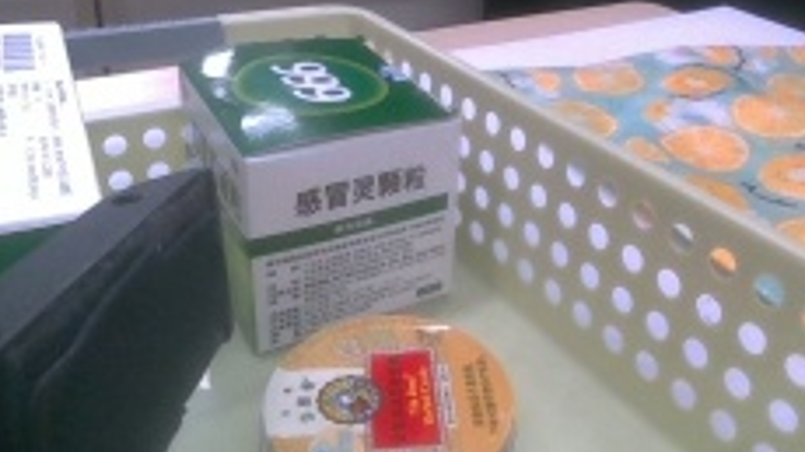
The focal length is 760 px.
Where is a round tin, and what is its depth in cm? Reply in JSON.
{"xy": [390, 404], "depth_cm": 21.2}
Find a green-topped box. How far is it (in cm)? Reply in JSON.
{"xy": [330, 141], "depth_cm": 23.7}
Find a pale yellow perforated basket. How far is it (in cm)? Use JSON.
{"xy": [740, 397], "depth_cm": 21.4}
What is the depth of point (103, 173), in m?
0.30
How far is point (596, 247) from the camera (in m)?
0.25
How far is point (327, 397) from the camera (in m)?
0.21
